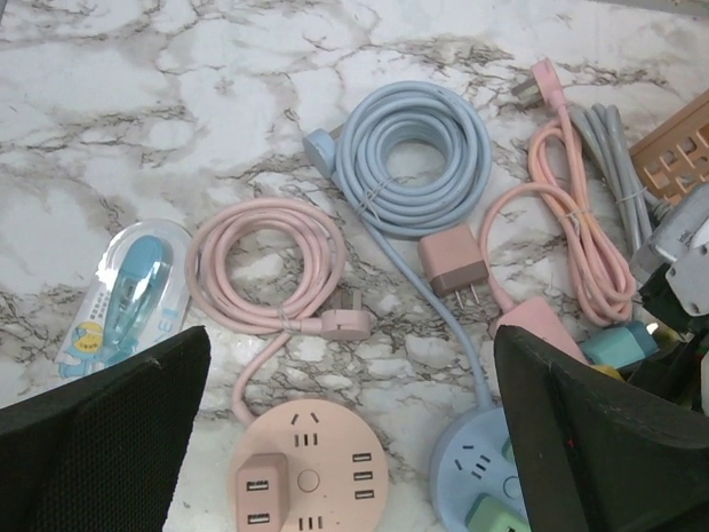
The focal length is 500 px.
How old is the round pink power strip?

I can't tell its age from a photo.

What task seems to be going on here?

Apparently handling plugs and power strips

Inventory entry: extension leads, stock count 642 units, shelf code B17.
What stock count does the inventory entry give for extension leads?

The entry gives a stock count of 642 units.

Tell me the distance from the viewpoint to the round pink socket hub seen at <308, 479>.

Maybe 330 millimeters.

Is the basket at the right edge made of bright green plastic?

No, the basket at the right edge is tan or brown, not green.

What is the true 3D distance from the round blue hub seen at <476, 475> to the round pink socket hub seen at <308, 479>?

I'd say 114 millimeters.

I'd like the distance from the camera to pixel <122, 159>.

405 millimeters.

